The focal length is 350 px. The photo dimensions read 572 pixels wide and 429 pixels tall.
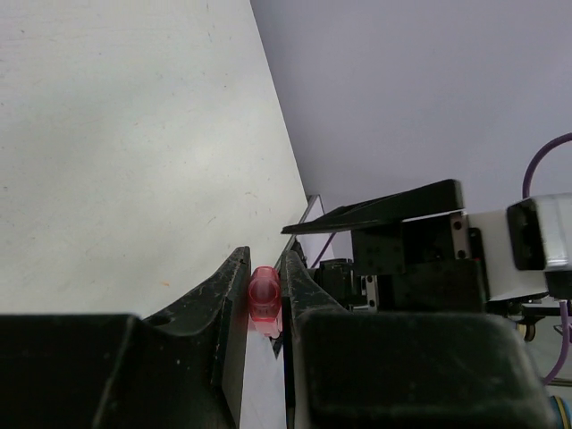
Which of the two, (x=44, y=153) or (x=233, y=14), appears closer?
(x=44, y=153)

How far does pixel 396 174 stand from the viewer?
29.96 inches

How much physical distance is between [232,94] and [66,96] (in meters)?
0.28

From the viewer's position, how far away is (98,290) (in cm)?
29.6

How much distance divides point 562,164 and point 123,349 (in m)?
0.80

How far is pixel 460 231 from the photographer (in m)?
0.24

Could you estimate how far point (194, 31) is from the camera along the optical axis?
0.46 meters

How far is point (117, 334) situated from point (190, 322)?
1.52 inches

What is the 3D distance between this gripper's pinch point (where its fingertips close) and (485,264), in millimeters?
169

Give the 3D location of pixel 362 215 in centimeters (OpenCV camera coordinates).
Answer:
(6.0, -0.1, 25.3)

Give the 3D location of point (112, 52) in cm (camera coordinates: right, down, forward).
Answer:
(-16.0, -15.8, 33.2)

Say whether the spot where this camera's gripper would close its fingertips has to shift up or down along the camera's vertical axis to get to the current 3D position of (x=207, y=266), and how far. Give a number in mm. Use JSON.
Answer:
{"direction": "down", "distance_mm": 44}

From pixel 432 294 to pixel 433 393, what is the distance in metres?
0.24

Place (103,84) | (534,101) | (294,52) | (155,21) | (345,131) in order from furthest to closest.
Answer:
(345,131) > (294,52) > (534,101) > (155,21) > (103,84)

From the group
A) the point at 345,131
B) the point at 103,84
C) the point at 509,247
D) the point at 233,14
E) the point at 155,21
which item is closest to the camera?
the point at 509,247

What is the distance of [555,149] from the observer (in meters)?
0.62

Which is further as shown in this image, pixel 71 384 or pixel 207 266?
pixel 207 266

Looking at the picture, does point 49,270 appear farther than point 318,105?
No

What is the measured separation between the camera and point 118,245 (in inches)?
12.53

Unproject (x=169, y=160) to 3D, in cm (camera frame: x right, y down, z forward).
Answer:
(-12.3, -6.4, 39.2)

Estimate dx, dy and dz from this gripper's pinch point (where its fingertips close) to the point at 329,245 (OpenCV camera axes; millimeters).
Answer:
(135, 54, 763)

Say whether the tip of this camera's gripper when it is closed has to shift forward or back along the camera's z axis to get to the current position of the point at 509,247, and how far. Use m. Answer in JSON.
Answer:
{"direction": "forward", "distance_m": 0.074}

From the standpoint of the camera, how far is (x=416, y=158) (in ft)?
2.39

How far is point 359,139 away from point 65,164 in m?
0.59

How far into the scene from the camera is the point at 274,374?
1.882 ft

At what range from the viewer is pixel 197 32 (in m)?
0.46

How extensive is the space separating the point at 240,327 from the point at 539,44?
2.305ft
